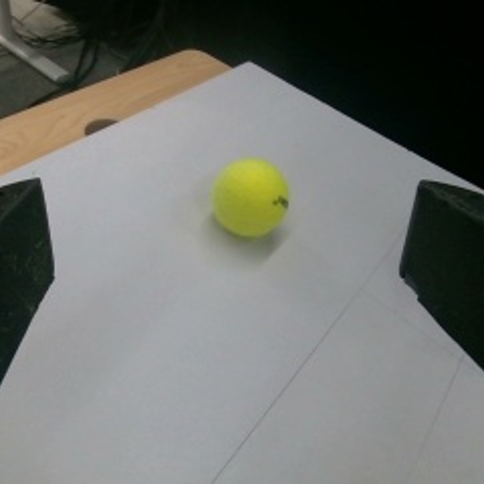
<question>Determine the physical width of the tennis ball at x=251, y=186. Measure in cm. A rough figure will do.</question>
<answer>The tennis ball at x=251, y=186: about 6 cm.</answer>
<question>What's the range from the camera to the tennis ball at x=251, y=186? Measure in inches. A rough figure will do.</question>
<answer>14 in or so.</answer>
